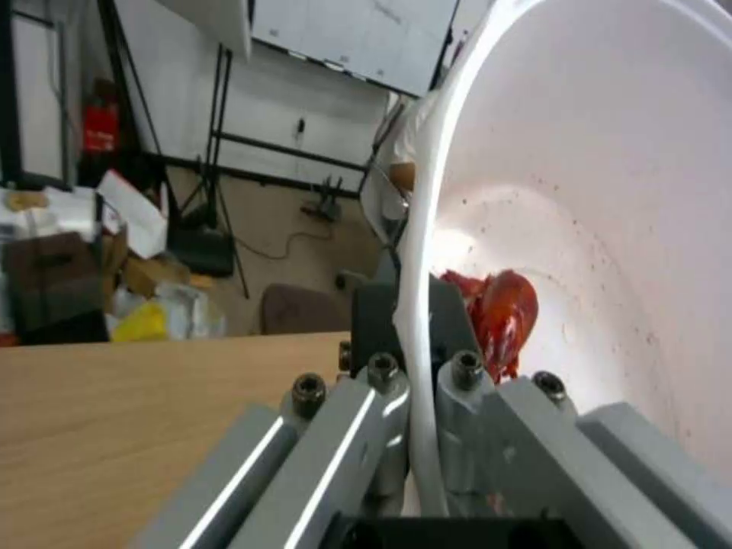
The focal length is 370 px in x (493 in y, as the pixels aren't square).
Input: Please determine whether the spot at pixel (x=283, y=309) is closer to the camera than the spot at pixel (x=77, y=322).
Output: no
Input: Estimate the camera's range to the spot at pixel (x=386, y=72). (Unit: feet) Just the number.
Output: 9.4
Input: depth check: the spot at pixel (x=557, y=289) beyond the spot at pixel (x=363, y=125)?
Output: no
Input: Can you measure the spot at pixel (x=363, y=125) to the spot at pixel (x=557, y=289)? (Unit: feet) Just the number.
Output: 10.3
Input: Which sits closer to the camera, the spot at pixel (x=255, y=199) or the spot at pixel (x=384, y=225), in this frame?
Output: spot at pixel (x=384, y=225)
